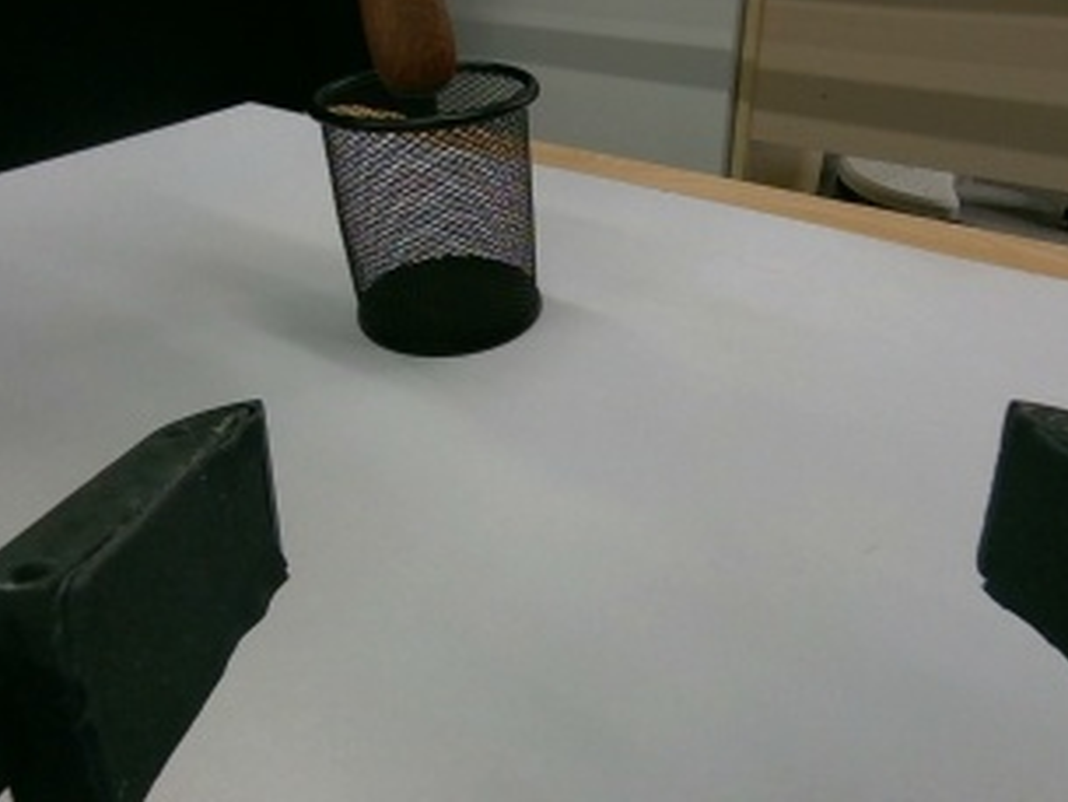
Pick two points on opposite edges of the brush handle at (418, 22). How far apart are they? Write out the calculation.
Actual size ≈ 3.5 cm
Edge pixels: (364, 33), (450, 16)
Apparent size = √((450 - 364)² + (33 - 16)²) = 88 px
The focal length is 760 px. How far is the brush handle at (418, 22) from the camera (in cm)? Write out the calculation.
Distance = focal length · actual size / apparent size = 760 · 3.5 / 88 = 30.2 cm
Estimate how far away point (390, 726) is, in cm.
18.2
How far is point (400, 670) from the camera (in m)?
0.194
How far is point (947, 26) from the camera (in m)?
1.214
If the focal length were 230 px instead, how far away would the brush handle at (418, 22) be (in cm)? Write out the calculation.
Distance = focal length · actual size / apparent size = 230 · 3.5 / 88 = 9.1 cm
